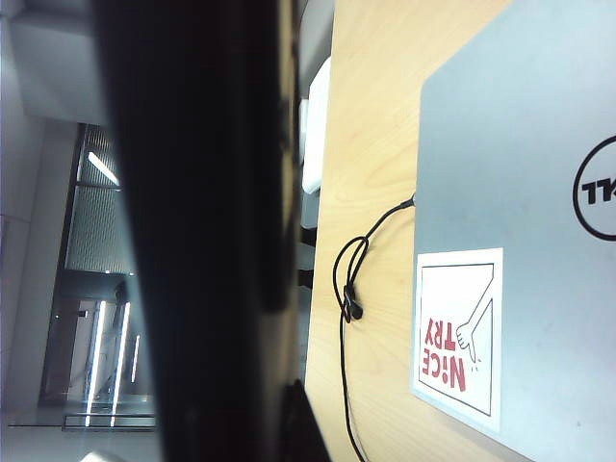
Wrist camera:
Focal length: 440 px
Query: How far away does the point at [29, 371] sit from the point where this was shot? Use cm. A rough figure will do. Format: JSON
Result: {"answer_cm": 421}
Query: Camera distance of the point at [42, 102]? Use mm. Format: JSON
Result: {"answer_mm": 4245}
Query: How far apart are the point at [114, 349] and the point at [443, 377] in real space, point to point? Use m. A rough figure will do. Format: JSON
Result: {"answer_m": 4.83}
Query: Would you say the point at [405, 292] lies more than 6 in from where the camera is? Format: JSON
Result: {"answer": true}
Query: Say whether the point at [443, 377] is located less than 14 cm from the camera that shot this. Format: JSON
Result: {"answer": false}
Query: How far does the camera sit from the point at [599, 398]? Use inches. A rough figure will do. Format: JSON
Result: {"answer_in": 6}
